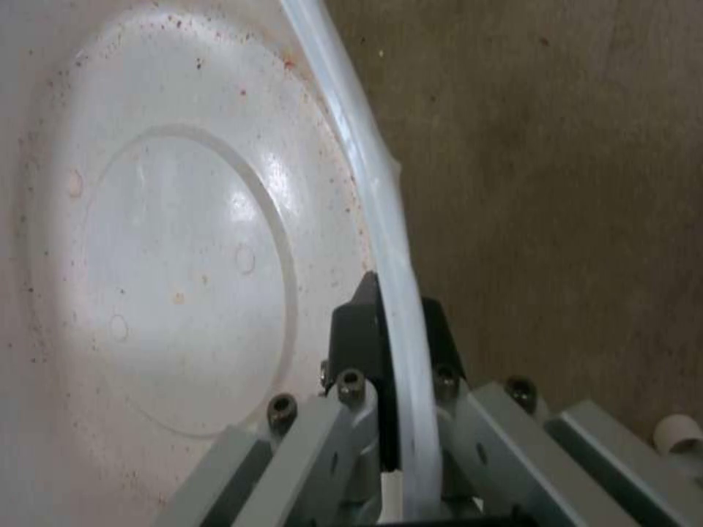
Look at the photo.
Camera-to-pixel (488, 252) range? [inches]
28.8

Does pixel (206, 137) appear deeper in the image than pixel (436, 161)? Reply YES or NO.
NO

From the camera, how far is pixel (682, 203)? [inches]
24.5

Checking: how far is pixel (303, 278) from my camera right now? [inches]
7.2

